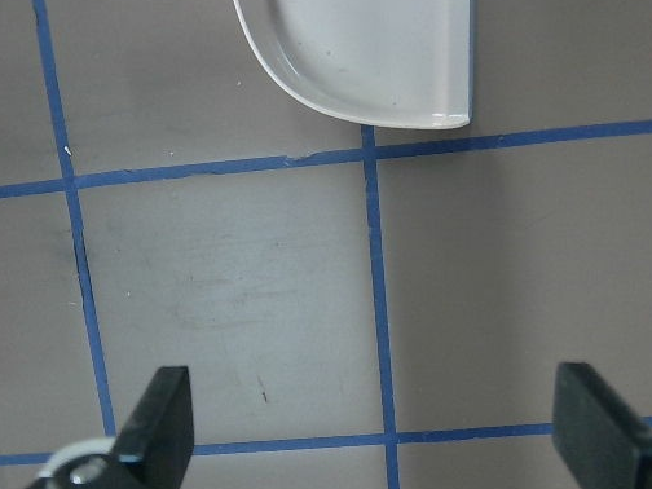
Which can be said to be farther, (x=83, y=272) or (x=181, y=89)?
(x=83, y=272)

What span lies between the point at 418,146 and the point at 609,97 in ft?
0.472

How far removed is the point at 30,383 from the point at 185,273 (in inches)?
6.65

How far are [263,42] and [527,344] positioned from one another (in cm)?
31.0

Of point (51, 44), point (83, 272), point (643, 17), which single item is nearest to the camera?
point (643, 17)

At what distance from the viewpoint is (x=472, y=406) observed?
495 mm

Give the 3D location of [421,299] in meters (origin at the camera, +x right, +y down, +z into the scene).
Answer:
(0.075, 0.044, 0.481)

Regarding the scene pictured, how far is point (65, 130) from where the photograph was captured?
472 mm

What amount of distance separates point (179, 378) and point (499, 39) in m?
0.388

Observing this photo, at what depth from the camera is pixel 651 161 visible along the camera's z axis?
1.475ft

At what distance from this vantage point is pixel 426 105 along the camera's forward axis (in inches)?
17.68

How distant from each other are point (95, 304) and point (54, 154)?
0.408ft

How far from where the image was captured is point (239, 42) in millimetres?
452

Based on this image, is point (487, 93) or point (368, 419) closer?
point (487, 93)

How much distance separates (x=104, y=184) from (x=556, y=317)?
372mm

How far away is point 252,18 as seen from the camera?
1.432 feet

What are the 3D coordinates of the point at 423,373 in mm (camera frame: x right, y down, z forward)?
(79, 104, 492)

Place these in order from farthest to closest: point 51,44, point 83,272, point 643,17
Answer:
point 83,272, point 51,44, point 643,17

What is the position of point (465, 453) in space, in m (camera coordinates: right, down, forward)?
(0.115, 0.173, 0.503)

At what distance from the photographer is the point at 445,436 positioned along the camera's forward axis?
0.502m

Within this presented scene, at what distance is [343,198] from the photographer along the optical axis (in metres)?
0.469

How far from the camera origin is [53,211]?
1.592ft

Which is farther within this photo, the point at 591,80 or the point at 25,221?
the point at 25,221
